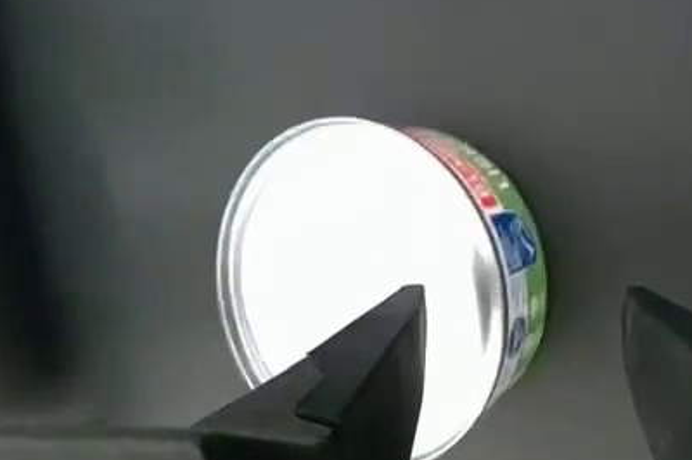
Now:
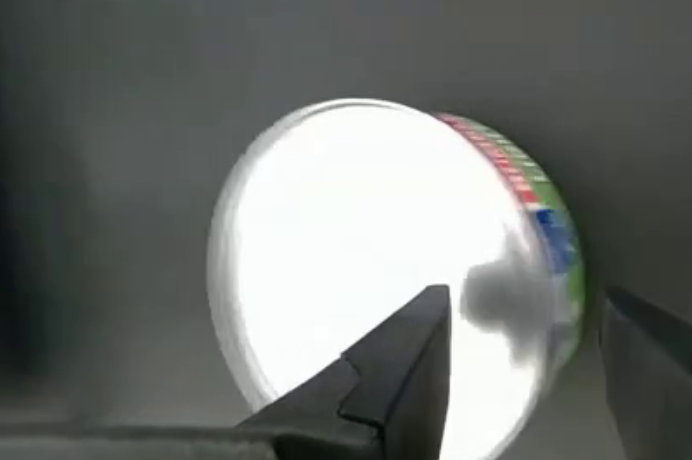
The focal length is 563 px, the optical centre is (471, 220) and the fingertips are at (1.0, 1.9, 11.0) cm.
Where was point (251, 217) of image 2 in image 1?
[257, 228]
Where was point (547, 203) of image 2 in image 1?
[507, 207]
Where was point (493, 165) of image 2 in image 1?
[457, 176]
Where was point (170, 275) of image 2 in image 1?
[183, 282]
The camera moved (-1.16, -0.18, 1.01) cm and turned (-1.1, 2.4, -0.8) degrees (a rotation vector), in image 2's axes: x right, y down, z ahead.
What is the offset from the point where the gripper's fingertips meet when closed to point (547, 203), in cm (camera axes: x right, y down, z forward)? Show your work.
Same point in image 1: (507, 207)
Lens distortion: small
With the camera's turn undone = (507, 207) rotated by (1.1, -2.4, 0.8) degrees = (484, 197)
Shift in x = 484 − 547 = -63 px
Pixels from centre = 484 − 471 = 13 px
Depth = (focal length × move right − pixels from centre × move ahead) / shift = (563 × (-1.16) − 13 × 1.01) / (-63) = (-653.08 − 13.13) / (-63) = -666.21 / (-63) = 10.6 cm
Right of the camera = (x − centre x) × depth / focal length = (547 − 471) × 10.6 / 563 = 1.4 cm
Down from the camera = (y − centre y) × depth / focal length = (203 − 220) × 10.6 / 563 = -0.3 cm
Offset = (right, down, depth) − fingertips = (1.4, -0.3, 10.6) − (1.0, 1.9, 11.0) = (0.4, -2.2, -0.4) cm
Between the fingers? no
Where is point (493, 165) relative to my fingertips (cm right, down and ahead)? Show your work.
Same point in image 1: (457, 176)
Lens distortion: small
With the camera's turn undone = (457, 176) rotated by (1.1, -2.4, 0.8) degrees = (434, 165)
Shift in x = 434 − 493 = -59 px
Pixels from centre = 434 − 471 = -37 px
Depth = (focal length × move right − pixels from centre × move ahead) / shift = (563 × (-1.16) − (-37) × 1.01) / (-59) = (-653.08 − (-37.37)) / (-59) = -615.71 / (-59) = 10.4 cm
Right of the camera = (x − centre x) × depth / focal length = (493 − 471) × 10.4 / 563 = 0.4 cm
Down from the camera = (y − centre y) × depth / focal length = (165 − 220) × 10.4 / 563 = -1.0 cm
Offset = (right, down, depth) − fingertips = (0.4, -1.0, 10.4) − (1.0, 1.9, 11.0) = (-0.6, -2.9, -0.6) cm
Between the fingers? no
